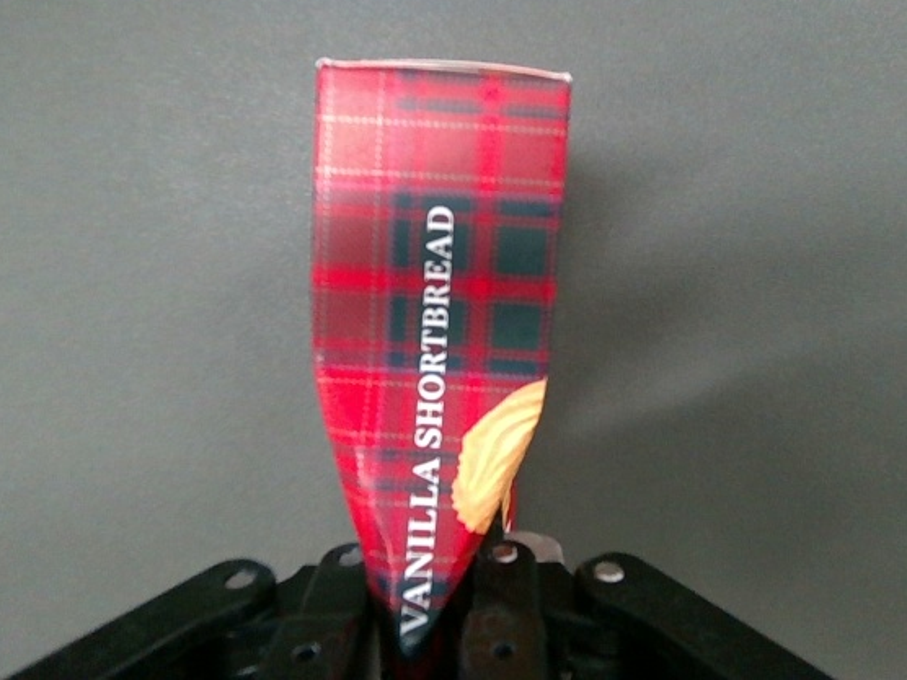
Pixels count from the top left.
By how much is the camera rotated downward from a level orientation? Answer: 78°.
